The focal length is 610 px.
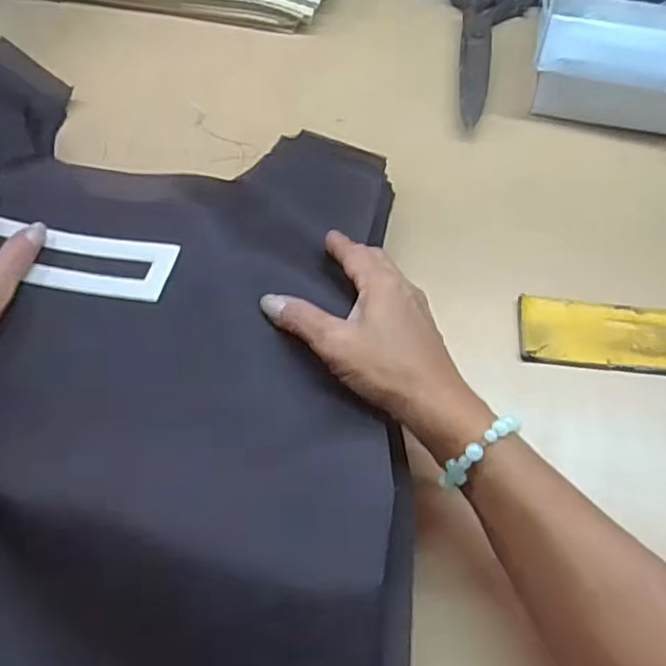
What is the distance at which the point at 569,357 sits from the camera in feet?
1.26

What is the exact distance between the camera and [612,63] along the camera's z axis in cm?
43.6

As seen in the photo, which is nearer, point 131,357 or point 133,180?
point 131,357

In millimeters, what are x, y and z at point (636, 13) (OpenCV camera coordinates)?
(254, -267, 510)

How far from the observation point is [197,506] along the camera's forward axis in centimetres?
29.5

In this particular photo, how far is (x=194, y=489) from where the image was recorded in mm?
300

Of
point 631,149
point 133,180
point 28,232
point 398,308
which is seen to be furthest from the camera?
point 631,149

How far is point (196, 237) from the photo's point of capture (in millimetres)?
377

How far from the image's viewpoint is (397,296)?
0.32 m

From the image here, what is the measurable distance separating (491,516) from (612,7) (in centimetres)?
46.0

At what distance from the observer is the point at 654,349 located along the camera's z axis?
15.25 inches

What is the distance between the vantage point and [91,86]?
509 millimetres

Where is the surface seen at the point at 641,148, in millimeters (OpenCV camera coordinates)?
(242, -145, 478)

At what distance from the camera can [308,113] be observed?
1.657 feet

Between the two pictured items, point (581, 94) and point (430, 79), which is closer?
point (581, 94)

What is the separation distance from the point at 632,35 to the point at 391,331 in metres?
0.30

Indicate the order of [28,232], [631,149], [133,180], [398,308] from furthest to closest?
1. [631,149]
2. [133,180]
3. [28,232]
4. [398,308]

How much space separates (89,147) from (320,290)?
253mm

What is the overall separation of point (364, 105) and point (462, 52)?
0.10 m

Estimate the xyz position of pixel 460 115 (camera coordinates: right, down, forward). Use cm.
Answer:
(10.1, -17.3, 48.6)

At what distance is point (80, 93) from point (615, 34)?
41.4 cm

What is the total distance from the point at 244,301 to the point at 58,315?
10.7 cm

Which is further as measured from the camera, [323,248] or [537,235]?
[537,235]
